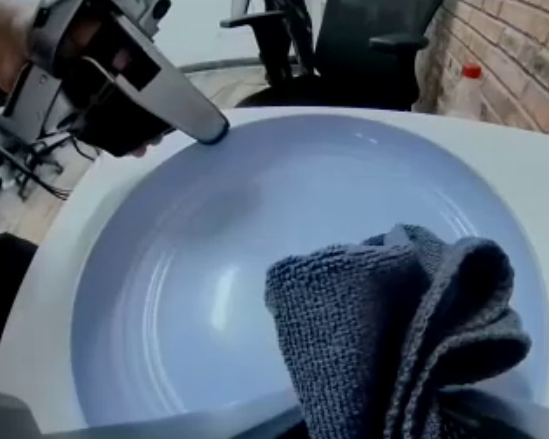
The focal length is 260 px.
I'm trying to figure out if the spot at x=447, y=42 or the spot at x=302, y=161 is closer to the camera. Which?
spot at x=302, y=161

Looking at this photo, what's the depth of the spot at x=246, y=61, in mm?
2262

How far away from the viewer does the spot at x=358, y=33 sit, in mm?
859

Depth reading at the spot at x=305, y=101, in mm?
876

